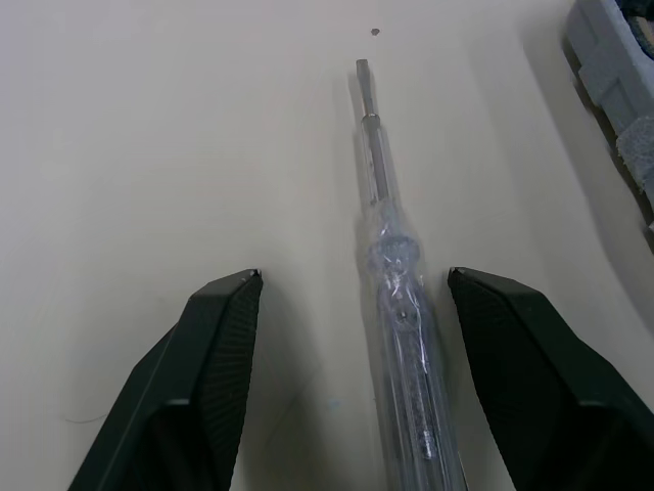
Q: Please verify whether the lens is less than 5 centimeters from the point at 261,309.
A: no
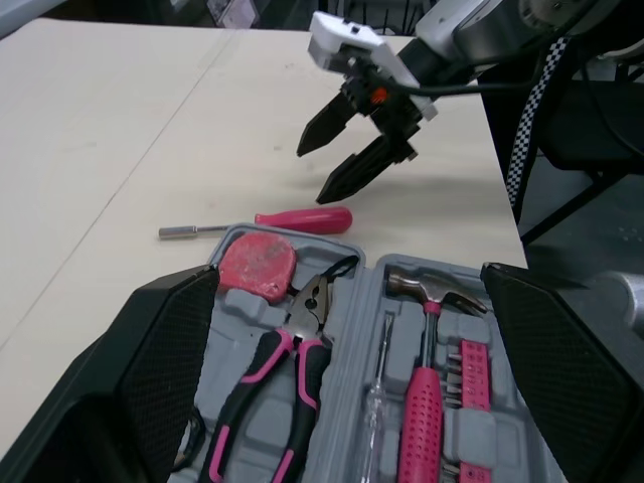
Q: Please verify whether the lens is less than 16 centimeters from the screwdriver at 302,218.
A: no
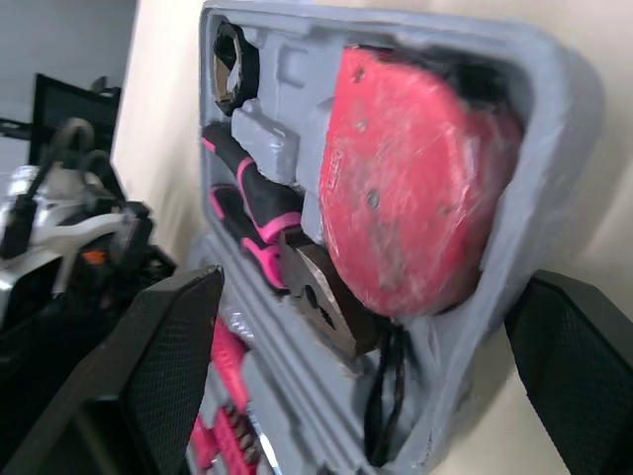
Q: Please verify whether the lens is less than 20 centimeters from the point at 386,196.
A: yes
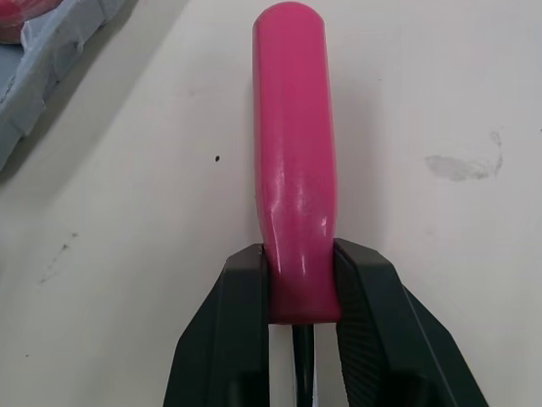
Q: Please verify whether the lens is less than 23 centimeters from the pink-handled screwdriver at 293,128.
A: yes
